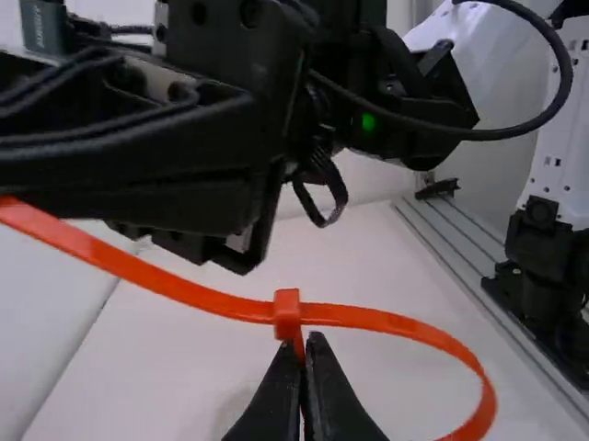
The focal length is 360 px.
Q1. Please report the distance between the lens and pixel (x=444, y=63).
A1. I'd estimate 21.5cm.

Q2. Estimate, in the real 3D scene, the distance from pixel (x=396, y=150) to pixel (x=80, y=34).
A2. I get 15.7cm.

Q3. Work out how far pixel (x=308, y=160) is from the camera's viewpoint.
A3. Its depth is about 15.9cm.

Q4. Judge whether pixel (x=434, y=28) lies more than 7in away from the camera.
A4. Yes

